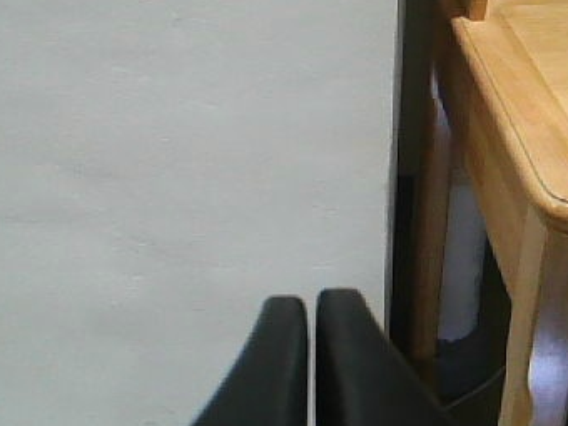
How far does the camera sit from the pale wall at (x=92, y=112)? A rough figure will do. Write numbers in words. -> Eighty centimetres
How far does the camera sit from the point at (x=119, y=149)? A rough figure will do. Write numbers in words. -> Eighty-two centimetres
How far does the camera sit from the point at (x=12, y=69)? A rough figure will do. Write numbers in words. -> Seventy-seven centimetres
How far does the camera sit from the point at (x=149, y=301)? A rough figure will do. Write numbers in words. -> Ninety-four centimetres
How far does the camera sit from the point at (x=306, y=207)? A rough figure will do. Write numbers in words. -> Seventy-eight centimetres
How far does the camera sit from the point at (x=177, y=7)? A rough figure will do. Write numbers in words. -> Seventy-four centimetres
